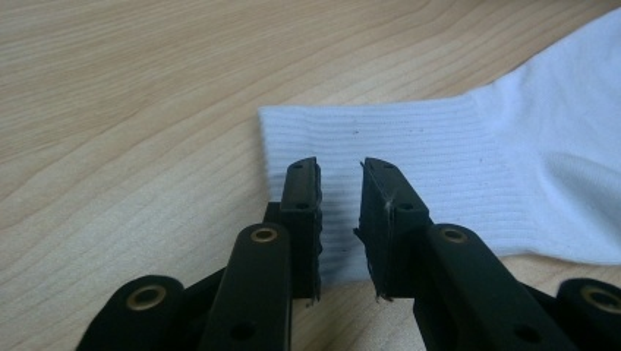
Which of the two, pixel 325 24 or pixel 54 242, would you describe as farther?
pixel 325 24

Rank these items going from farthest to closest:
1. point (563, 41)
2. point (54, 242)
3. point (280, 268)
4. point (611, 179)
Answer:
point (563, 41) > point (611, 179) > point (54, 242) > point (280, 268)

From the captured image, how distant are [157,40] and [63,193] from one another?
81 mm

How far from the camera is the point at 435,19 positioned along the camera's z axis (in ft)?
0.563

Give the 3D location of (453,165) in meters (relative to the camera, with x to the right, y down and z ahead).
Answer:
(0.059, -0.004, 0.130)

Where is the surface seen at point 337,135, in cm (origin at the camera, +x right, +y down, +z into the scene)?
(1.1, -1.7, 13.2)

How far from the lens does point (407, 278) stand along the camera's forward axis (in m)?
0.077

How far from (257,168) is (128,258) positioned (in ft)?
0.180

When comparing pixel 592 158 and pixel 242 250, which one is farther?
pixel 592 158

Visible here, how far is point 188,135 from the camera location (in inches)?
5.13

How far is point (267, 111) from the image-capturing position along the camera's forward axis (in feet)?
0.427

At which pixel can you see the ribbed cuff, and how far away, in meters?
(381, 138), 0.133 meters

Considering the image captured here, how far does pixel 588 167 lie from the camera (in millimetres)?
133

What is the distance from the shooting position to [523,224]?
4.76 inches

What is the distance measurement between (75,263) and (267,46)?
11.9cm

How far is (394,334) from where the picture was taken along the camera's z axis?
0.105 m

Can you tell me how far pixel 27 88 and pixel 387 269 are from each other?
161mm

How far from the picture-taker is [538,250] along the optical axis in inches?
4.61
